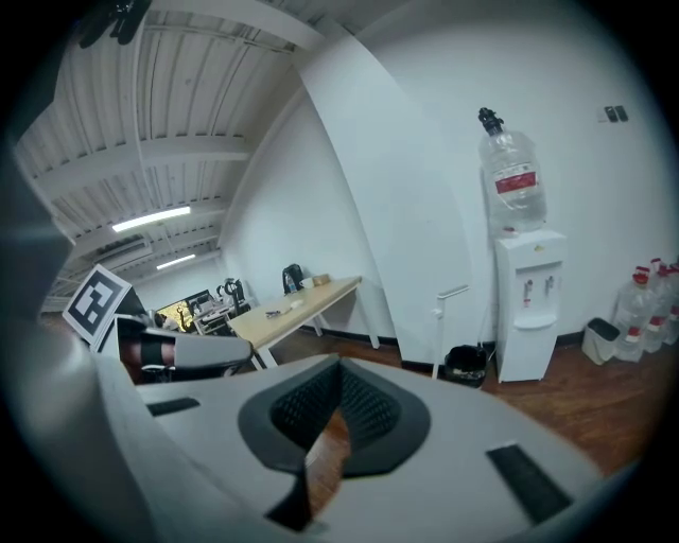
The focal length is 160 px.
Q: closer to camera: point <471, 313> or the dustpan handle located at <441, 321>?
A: the dustpan handle located at <441, 321>
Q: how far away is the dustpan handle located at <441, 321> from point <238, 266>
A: 458.2 cm
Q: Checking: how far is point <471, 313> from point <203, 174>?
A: 372.6 cm
